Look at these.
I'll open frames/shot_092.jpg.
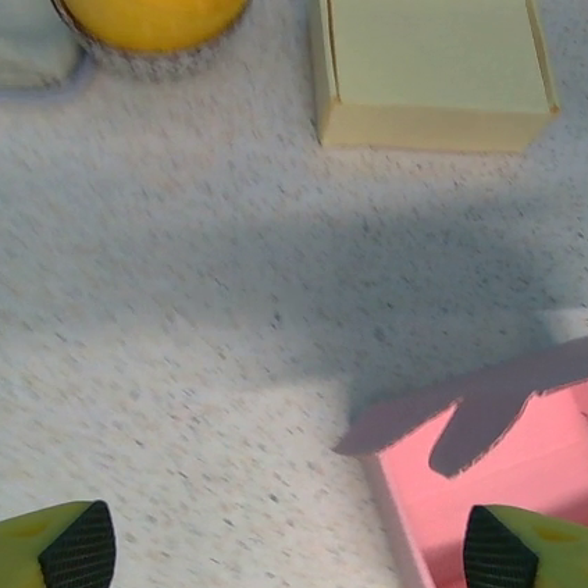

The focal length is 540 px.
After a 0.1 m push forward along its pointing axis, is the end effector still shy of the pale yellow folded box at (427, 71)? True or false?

true

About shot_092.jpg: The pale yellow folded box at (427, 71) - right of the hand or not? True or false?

true

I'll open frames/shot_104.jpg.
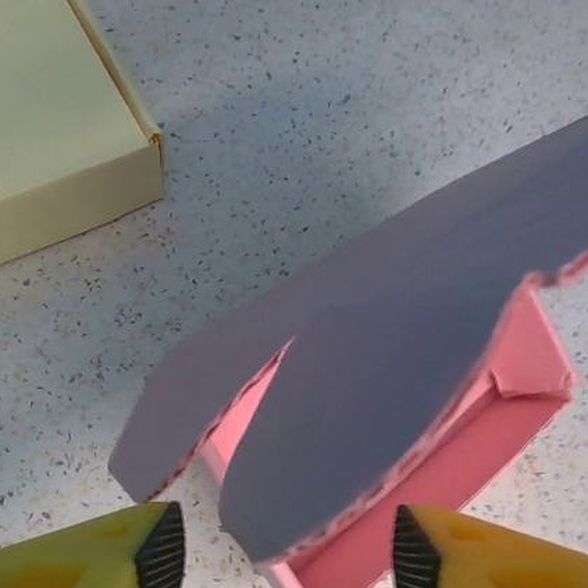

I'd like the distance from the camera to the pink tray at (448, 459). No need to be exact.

0.24 m

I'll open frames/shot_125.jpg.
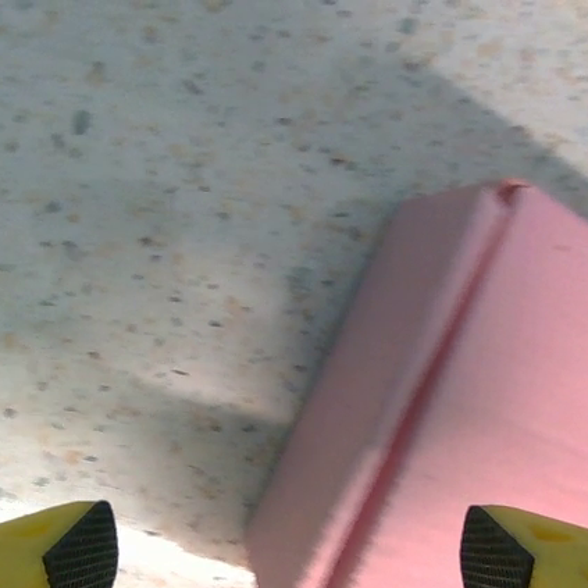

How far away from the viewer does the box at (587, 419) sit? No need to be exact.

0.12 m

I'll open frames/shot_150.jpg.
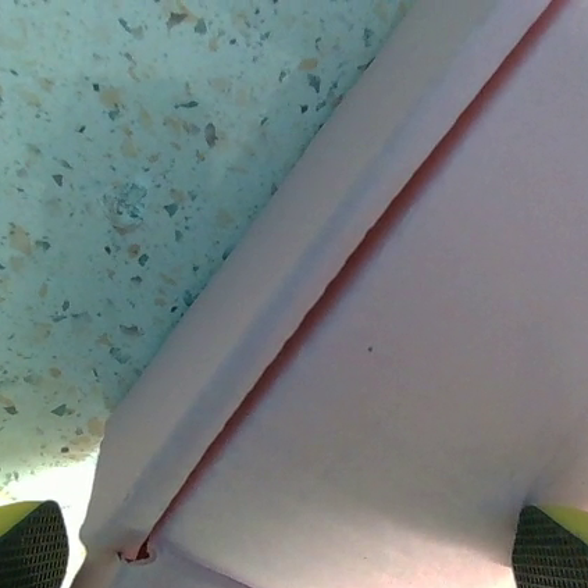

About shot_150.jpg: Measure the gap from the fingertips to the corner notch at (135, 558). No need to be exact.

0.03 m

